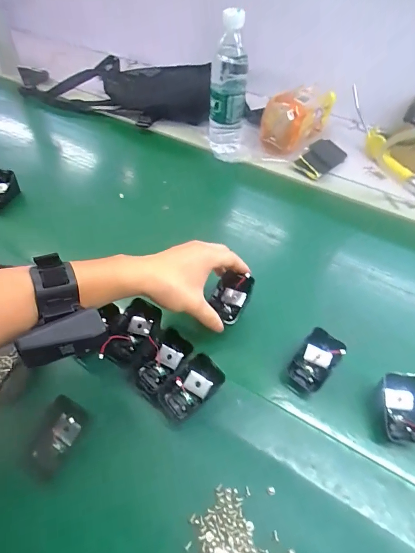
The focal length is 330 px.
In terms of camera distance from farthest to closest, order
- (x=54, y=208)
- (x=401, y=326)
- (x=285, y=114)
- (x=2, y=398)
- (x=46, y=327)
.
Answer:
1. (x=54, y=208)
2. (x=285, y=114)
3. (x=401, y=326)
4. (x=2, y=398)
5. (x=46, y=327)

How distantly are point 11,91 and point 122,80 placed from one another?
264 mm

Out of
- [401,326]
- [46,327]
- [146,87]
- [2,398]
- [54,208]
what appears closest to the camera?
[46,327]

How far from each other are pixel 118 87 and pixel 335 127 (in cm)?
53.3

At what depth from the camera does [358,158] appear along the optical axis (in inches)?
25.89

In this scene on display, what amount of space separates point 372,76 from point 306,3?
284 millimetres

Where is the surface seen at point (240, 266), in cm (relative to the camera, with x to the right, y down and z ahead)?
(4.0, -1.2, 40.5)

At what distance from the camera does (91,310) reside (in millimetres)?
294

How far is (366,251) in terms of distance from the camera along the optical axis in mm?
549

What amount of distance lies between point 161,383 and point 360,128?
733 mm

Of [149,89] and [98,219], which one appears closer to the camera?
[149,89]

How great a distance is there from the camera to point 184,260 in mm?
350

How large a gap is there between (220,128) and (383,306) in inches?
17.40

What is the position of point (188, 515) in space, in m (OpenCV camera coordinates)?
(-0.018, 0.225, 0.314)

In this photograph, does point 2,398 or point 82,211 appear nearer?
point 2,398

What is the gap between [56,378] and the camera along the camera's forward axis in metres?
0.395

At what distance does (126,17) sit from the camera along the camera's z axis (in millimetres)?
564

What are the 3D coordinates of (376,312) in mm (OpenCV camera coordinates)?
(245, 52, 481)

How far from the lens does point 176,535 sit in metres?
0.305

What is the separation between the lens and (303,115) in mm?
614

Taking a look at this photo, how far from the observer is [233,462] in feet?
1.117

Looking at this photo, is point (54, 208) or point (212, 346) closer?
point (212, 346)

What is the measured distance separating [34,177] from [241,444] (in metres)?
0.978
